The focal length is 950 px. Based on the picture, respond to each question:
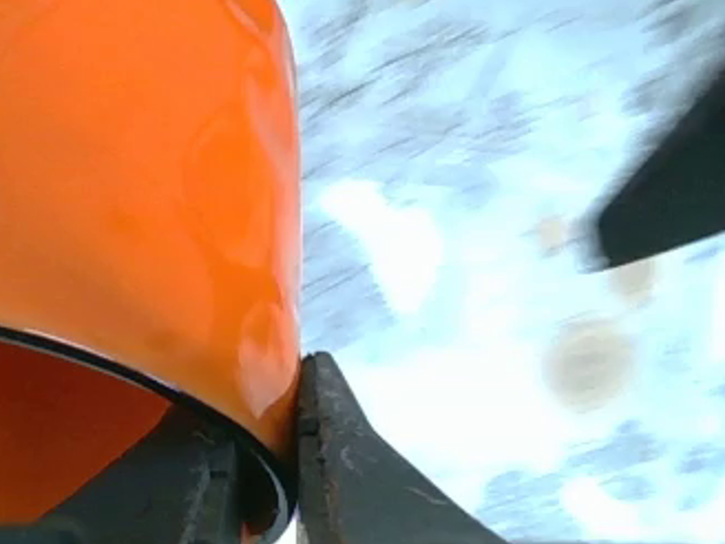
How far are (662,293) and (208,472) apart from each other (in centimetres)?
30.8

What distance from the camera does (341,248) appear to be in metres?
0.34

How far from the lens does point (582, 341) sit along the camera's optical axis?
0.37 metres

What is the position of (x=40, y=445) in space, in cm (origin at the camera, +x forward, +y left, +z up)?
(16.2, 5.6, -3.0)

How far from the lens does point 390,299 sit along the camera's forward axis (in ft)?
1.13

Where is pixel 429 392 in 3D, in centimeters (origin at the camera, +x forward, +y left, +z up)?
(35.2, -2.4, -4.4)

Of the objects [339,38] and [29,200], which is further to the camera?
[339,38]

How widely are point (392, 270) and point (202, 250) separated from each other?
23.6 cm

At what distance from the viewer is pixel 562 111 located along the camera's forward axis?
0.36 m

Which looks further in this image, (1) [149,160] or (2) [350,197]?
(2) [350,197]

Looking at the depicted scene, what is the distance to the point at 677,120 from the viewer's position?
0.617ft

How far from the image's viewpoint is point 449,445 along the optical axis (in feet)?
1.17

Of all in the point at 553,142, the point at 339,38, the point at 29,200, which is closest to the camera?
the point at 29,200

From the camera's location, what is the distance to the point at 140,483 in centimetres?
9.0

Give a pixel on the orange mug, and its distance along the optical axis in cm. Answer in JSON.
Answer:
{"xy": [5, 151], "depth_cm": 10.0}

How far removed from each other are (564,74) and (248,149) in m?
0.25

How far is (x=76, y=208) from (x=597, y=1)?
29.7 centimetres

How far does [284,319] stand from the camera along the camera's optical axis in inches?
4.87
